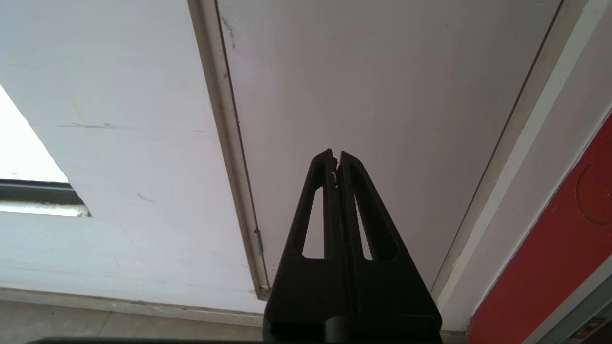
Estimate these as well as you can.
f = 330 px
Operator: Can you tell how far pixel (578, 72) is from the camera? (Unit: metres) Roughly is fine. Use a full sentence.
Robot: Pixel (578, 72) is at a depth of 0.48 metres.
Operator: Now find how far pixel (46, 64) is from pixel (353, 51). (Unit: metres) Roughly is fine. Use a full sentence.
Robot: A straight line from pixel (353, 51) to pixel (46, 64) would be 0.54 metres long.
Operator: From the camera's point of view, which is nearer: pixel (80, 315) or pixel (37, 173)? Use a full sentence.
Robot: In the comparison between pixel (80, 315) and pixel (37, 173), the closer to the camera is pixel (37, 173).
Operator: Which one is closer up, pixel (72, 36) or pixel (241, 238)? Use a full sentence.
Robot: Measured from the camera, the closer of pixel (72, 36) and pixel (241, 238) is pixel (72, 36).
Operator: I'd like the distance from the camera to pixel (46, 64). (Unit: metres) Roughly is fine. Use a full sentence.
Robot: Seen from the camera, pixel (46, 64) lies at a depth of 0.58 metres.
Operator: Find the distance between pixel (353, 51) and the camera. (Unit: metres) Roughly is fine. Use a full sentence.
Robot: By my estimate, pixel (353, 51) is 0.53 metres from the camera.
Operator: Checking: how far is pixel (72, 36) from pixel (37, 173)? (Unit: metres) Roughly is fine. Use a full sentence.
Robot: Between pixel (72, 36) and pixel (37, 173), the distance is 0.55 metres.
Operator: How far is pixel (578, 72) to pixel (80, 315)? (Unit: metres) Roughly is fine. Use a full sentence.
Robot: distance from pixel (578, 72) to pixel (80, 315) is roughly 1.60 metres
